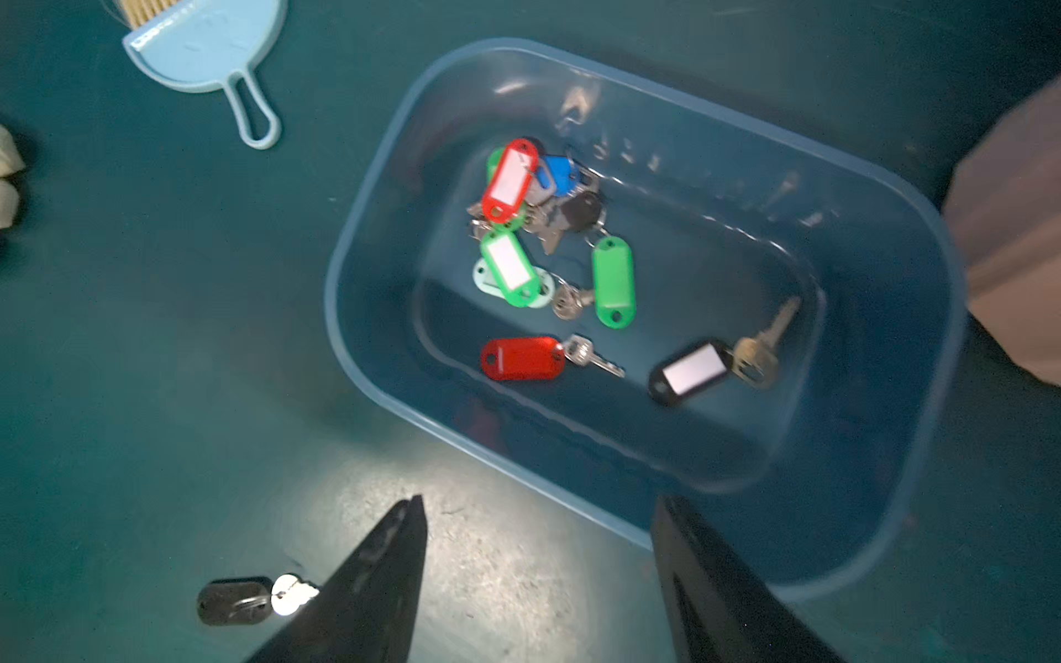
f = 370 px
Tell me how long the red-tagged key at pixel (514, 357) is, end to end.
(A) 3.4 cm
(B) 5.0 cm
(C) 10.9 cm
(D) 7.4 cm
(B) 5.0 cm
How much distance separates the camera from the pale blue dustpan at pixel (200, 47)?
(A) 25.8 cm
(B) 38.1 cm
(A) 25.8 cm
